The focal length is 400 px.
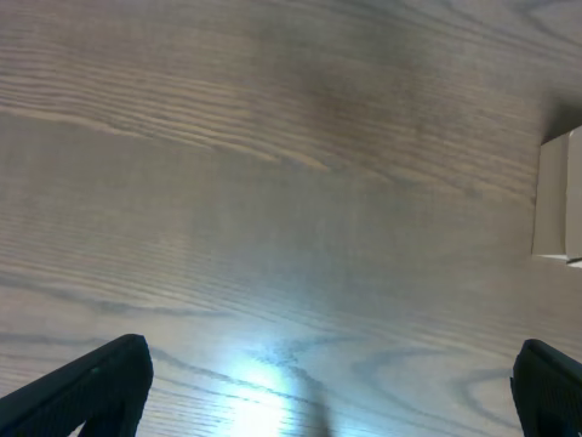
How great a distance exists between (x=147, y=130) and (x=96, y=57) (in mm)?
112

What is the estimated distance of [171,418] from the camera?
0.446 metres

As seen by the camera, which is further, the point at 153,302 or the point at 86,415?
the point at 153,302

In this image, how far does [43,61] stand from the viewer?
50.0 centimetres

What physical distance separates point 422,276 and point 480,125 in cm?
19.7

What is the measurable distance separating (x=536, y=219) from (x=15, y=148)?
0.617 m

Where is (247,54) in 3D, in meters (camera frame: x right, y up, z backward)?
(-0.051, 0.200, -0.486)

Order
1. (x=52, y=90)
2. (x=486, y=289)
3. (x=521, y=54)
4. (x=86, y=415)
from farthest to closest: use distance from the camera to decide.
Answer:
(x=52, y=90) → (x=521, y=54) → (x=486, y=289) → (x=86, y=415)

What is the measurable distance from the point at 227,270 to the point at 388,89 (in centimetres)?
28.8

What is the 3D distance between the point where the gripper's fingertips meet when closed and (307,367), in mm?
372

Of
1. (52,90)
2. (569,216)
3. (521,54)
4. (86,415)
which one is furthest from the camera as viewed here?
(52,90)

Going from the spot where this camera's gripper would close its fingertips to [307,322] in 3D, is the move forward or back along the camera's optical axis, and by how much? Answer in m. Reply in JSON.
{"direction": "forward", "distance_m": 0.352}

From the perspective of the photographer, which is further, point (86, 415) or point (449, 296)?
point (449, 296)

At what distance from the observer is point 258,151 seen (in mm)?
471

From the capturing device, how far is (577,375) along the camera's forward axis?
0.069 meters

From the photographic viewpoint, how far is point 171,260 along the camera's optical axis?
46.3 cm

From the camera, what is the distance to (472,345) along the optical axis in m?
0.431

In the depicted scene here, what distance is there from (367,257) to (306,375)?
0.149 m

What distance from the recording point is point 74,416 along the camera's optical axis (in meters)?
0.075

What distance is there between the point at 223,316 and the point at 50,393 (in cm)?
39.3

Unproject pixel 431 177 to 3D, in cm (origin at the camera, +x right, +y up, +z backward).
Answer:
(16.7, 4.8, -45.4)

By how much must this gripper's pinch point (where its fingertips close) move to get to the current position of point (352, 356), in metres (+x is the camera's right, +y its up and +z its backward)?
(0.061, -0.122, -0.344)

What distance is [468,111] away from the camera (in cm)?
46.0

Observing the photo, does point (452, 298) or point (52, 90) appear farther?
point (52, 90)

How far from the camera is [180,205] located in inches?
18.48

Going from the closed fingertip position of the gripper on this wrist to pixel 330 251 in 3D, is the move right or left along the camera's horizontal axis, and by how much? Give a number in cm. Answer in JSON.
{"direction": "right", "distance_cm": 3.7}

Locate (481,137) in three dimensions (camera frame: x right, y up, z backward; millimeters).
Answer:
(231, 98, -455)
